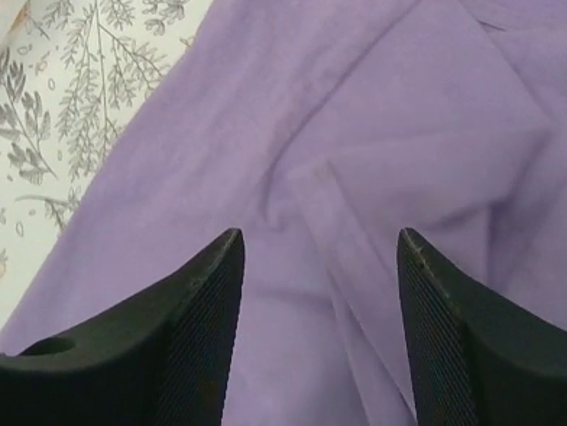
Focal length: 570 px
The 3D distance between the surface at (279, 107) and the surface at (269, 277) comes to 74 mm.
The 3D distance between the surface at (90, 109) and the surface at (469, 239) comes to 221 mm.
The 3D distance between the surface at (57, 34) and the surface at (136, 344) comes to 315 mm.
In camera coordinates, the surface at (469, 239) has a depth of 193 mm.
From where the picture was taken, the surface at (90, 109) is about 317 mm away.
Of the surface at (279, 107) and the surface at (136, 344), the one in front from the camera's view is the surface at (136, 344).
Comparing how far the surface at (269, 277) and the surface at (57, 34) are from the camera, the farther is the surface at (57, 34).
